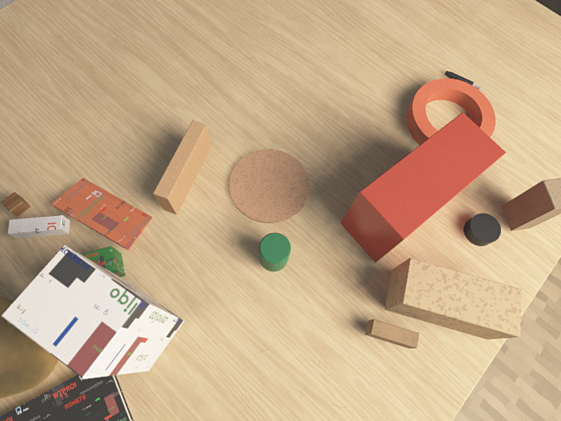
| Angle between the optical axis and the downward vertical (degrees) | 21 |
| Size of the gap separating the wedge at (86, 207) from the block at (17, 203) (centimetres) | 3.1 |
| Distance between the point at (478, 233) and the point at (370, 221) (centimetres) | 15.5 |
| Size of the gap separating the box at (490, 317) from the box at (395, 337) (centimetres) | 1.7 |
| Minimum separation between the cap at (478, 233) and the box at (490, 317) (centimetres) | 5.9 |
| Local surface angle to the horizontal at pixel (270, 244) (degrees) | 0 |
